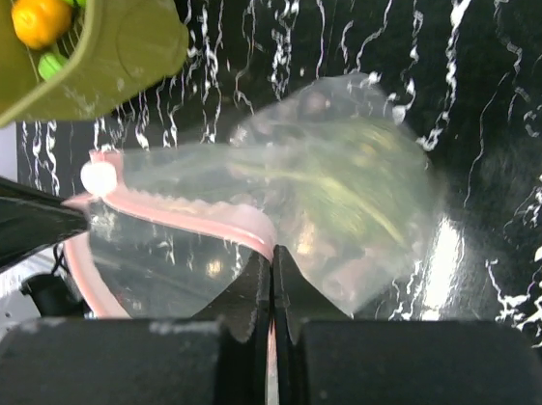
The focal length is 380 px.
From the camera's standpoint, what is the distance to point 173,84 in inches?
20.69

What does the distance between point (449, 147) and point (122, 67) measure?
0.362 m

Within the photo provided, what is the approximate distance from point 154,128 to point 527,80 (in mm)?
458

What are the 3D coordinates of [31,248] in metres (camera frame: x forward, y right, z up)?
(0.210, -0.133, -0.026)

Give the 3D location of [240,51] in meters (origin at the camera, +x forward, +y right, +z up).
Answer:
(0.471, -0.039, 0.189)

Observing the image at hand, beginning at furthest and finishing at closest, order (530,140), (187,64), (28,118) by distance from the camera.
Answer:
1. (187,64)
2. (28,118)
3. (530,140)

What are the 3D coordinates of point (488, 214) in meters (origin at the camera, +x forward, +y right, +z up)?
(0.372, 0.217, -0.012)

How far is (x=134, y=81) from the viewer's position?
0.472 m

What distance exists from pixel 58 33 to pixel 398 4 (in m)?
0.461

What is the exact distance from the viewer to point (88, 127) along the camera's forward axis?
2.022ft

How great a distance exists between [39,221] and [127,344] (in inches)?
8.18

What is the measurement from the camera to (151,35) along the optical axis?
0.431 meters

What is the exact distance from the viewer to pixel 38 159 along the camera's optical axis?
68.8 cm

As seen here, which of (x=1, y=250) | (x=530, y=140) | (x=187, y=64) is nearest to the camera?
(x=1, y=250)

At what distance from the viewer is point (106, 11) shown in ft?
1.184

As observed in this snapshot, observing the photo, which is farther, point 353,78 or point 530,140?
point 353,78

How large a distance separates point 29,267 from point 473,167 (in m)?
0.677

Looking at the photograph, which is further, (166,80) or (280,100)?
(166,80)

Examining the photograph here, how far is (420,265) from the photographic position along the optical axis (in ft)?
1.345

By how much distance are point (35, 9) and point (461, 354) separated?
0.649m

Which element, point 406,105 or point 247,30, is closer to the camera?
point 406,105

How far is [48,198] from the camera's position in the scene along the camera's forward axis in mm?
215

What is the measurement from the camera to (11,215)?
0.641ft
